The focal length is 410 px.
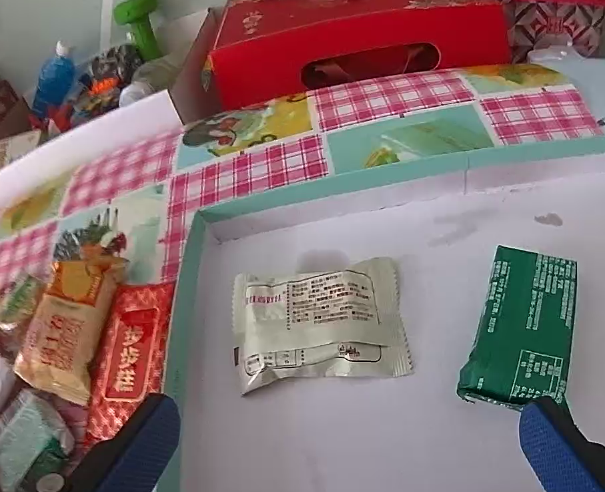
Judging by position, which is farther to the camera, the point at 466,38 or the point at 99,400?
the point at 466,38

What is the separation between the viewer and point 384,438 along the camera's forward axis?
0.161m

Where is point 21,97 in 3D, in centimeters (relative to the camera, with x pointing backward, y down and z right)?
(-62.3, -29.5, -55.0)

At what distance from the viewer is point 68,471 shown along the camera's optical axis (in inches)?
7.27

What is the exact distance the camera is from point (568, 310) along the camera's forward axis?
5.66 inches

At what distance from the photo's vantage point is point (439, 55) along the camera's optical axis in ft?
1.301

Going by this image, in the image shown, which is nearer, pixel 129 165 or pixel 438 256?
pixel 438 256

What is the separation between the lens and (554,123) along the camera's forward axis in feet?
0.841

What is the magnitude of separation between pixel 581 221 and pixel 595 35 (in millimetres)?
439

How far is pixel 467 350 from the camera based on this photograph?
0.175 metres

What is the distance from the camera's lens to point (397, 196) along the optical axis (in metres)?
0.239

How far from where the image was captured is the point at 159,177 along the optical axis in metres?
0.321

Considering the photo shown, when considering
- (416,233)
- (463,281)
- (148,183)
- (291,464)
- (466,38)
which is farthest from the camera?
(466,38)

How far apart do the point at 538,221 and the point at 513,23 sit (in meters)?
0.370

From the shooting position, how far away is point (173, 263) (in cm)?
26.9

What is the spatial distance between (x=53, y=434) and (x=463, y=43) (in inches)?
19.52

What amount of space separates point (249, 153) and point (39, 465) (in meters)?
0.256

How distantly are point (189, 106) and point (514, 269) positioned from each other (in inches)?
14.38

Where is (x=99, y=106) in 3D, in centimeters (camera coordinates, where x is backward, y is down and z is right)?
(-51.3, -20.2, -29.4)

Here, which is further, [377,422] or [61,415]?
[61,415]

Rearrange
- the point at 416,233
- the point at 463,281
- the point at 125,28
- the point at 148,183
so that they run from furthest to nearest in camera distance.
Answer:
the point at 125,28
the point at 148,183
the point at 416,233
the point at 463,281

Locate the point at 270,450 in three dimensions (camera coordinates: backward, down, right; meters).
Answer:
(-0.171, 0.092, -0.016)

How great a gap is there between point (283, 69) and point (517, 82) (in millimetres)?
235
